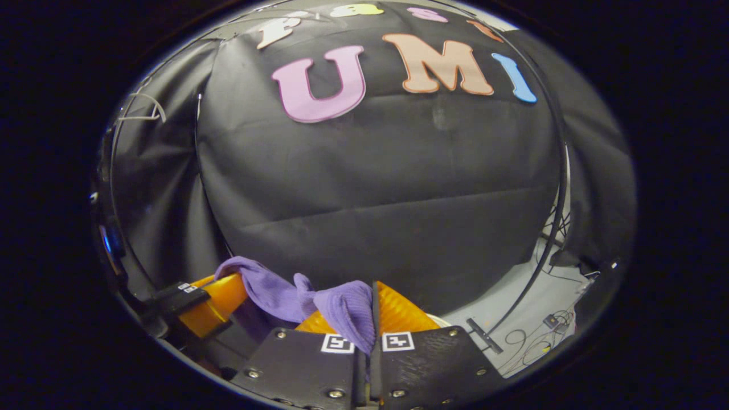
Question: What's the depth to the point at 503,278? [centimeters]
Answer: The point at 503,278 sits about 62.5 cm away.

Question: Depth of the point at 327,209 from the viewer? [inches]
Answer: 18.9 in, roughly.

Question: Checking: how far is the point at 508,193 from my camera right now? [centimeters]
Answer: The depth is 46.3 cm.

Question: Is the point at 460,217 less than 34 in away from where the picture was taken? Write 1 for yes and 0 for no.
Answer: 1

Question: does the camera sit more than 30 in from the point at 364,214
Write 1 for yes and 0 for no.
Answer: 0

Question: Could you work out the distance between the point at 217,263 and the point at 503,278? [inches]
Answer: Straight line: 45.1 in.

